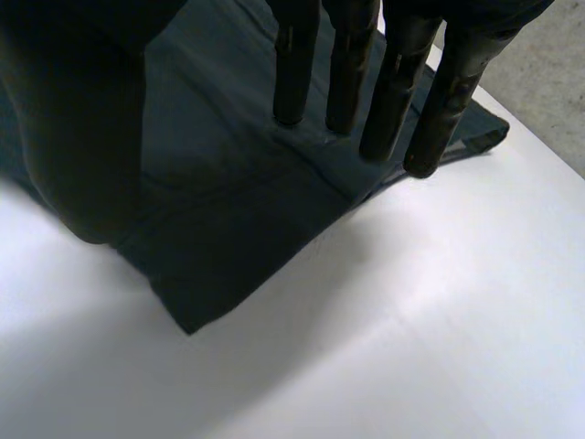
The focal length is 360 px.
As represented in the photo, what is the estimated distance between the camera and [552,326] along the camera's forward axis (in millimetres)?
233

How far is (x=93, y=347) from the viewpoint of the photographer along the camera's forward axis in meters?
0.119

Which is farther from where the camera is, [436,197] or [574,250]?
[574,250]

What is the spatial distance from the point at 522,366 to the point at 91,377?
211 millimetres

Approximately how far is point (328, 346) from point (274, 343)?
0.025 metres

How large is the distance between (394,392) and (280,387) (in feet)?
0.174

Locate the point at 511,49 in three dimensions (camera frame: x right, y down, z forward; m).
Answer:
(0.362, -0.271, 0.580)

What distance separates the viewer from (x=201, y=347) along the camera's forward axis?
5.19 inches

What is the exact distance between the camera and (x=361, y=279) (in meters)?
0.183

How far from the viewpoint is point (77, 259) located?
0.434ft

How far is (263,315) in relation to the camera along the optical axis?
0.148 m

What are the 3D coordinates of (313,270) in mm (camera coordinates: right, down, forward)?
(12, 26, 173)

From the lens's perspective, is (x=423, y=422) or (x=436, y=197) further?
(x=436, y=197)

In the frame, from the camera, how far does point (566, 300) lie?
26.2 centimetres

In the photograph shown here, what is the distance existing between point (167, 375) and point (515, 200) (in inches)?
13.46

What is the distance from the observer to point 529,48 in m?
0.563

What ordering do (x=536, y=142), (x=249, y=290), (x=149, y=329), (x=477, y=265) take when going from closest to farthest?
(x=149, y=329)
(x=249, y=290)
(x=477, y=265)
(x=536, y=142)

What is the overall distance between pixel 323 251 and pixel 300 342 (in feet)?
0.165

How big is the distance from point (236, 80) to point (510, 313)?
224 mm

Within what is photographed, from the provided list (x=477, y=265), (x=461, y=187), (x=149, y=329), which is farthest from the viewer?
(x=461, y=187)

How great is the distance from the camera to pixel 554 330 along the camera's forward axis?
0.230m

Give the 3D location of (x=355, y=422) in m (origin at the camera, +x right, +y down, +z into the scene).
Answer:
(0.025, 0.079, 0.137)

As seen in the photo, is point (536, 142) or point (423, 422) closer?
point (423, 422)
